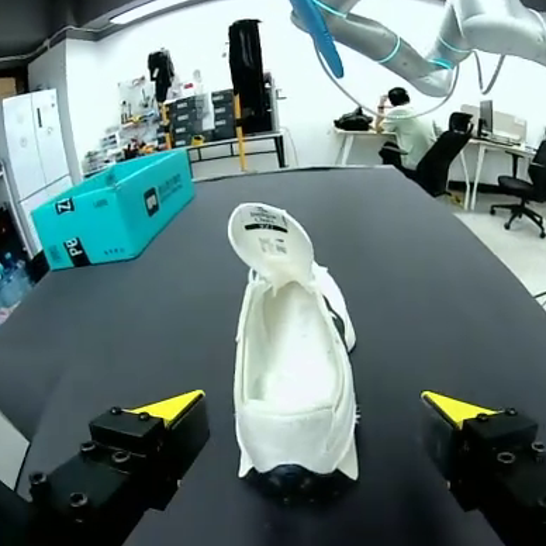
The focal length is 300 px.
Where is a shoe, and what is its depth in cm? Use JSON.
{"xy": [291, 294], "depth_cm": 22.1}
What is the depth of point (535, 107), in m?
2.58
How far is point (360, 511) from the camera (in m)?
0.17
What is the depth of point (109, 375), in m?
0.28
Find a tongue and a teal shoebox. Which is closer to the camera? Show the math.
Tongue: at (266, 235), depth ≈ 22.0 cm
Teal shoebox: at (103, 221), depth ≈ 46.1 cm
Compare the depths: 22.0 < 46.1
Answer: tongue
